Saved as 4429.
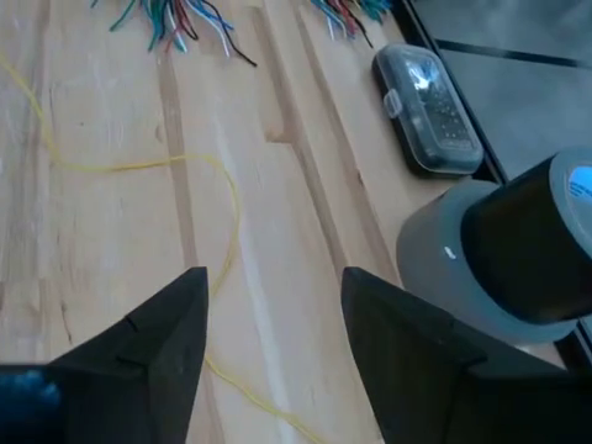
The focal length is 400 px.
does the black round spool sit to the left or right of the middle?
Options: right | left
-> right
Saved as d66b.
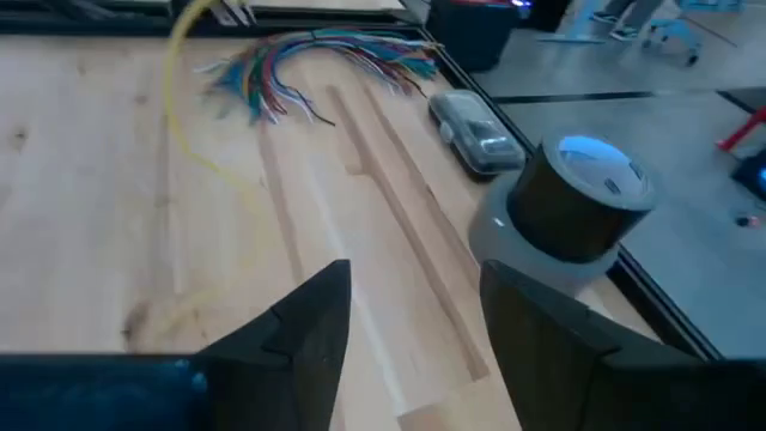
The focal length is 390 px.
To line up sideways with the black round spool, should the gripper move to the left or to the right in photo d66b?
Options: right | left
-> right
